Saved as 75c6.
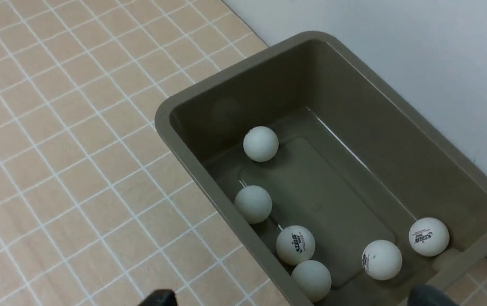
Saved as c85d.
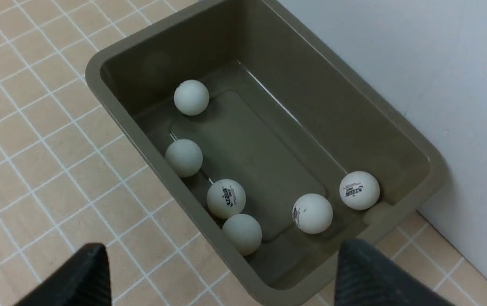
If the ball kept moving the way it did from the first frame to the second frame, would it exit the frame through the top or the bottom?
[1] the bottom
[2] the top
2

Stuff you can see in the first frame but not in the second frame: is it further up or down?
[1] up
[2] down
1

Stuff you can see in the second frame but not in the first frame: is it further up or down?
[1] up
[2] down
2

